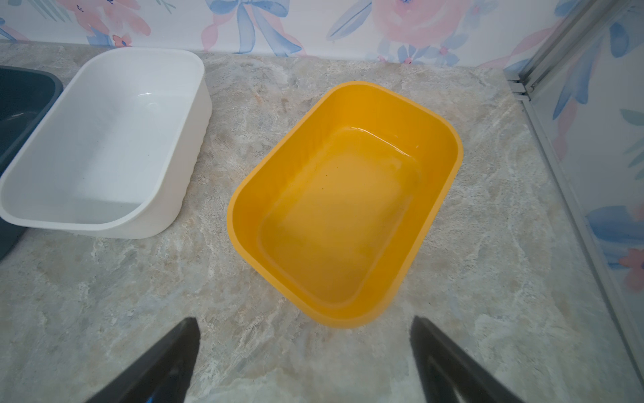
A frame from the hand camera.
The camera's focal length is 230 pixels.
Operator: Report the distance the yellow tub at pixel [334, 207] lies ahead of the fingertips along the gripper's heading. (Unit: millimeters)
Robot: About 180 millimeters along the axis.
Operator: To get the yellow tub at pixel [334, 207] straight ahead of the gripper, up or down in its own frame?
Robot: Shift down.
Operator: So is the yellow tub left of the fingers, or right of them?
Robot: Right.
